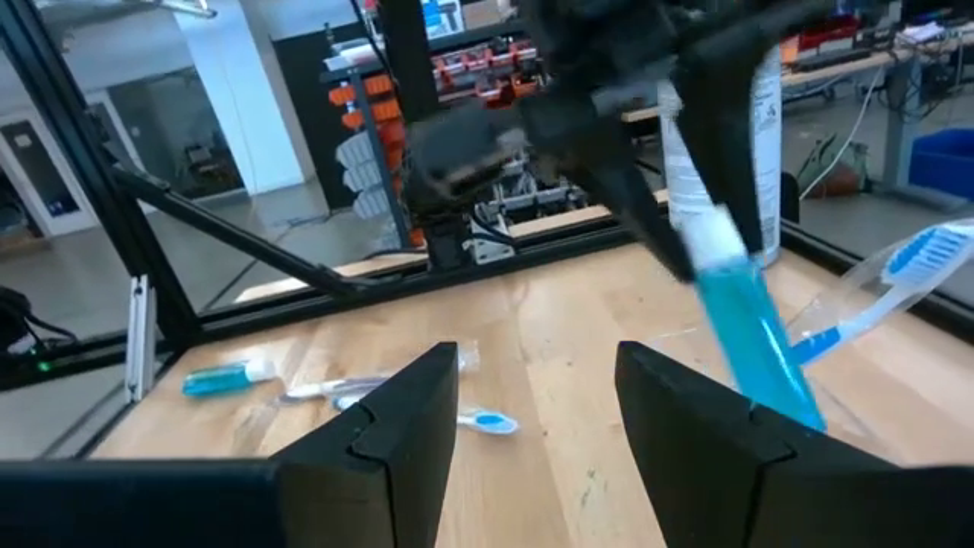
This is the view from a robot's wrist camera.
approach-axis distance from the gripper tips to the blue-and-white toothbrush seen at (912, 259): 3.4 inches
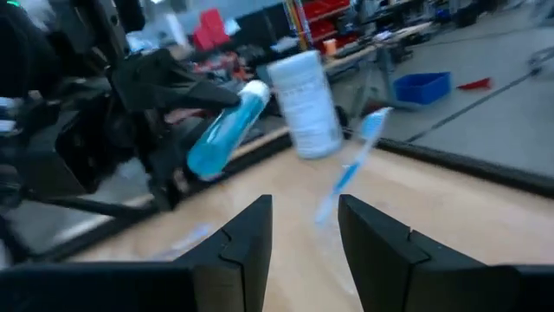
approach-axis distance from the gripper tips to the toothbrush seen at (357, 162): 7.9 inches
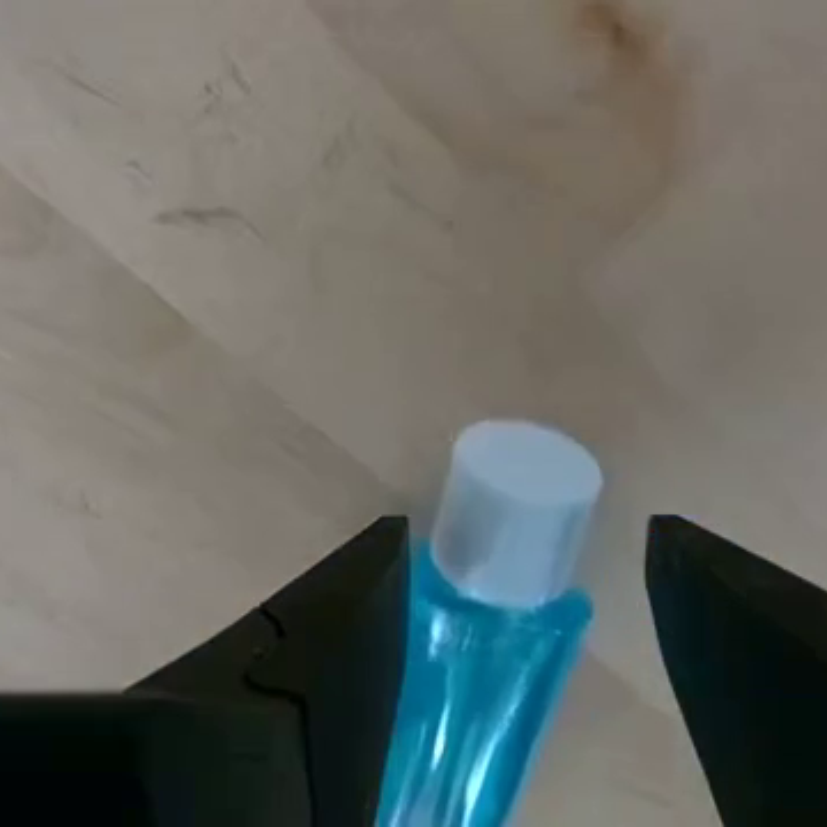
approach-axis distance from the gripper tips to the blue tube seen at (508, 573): 0.5 inches
